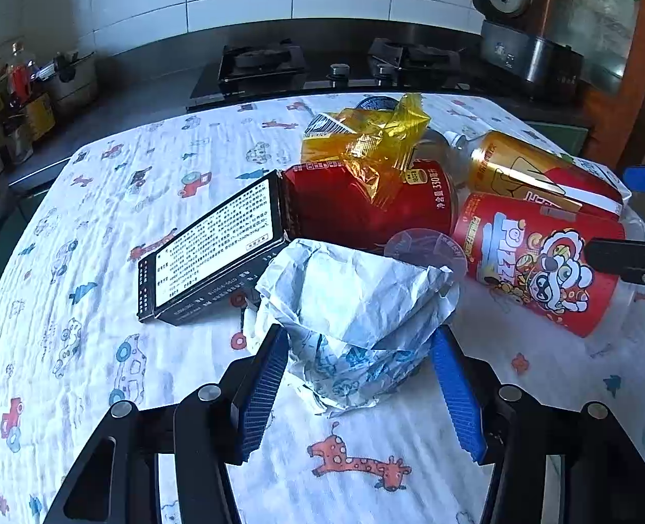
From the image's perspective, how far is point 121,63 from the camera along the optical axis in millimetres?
681

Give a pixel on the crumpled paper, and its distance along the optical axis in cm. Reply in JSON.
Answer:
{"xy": [358, 299], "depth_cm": 9.3}

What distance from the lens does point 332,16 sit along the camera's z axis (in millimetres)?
775

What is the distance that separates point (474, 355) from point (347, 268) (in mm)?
113

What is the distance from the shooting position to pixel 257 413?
0.08 meters

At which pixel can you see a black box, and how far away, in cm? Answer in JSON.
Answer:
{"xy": [209, 248], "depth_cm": 15.8}

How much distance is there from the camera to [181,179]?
297 millimetres

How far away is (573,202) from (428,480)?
0.22 meters

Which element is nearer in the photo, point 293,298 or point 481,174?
point 293,298

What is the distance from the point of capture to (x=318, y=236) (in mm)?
169

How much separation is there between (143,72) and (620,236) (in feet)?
3.64

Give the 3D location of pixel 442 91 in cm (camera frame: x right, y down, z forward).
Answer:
(25.0, -36.9, 57.3)

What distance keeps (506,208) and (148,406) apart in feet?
0.77

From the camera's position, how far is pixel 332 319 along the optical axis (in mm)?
95

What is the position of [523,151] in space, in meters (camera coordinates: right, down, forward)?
(0.165, -0.092, 0.211)

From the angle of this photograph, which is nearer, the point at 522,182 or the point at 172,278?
the point at 172,278

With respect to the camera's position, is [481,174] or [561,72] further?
[561,72]

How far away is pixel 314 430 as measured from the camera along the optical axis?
0.14 metres

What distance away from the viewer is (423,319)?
3.95 inches

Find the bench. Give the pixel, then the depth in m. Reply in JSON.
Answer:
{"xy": [368, 494], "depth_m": 0.116}
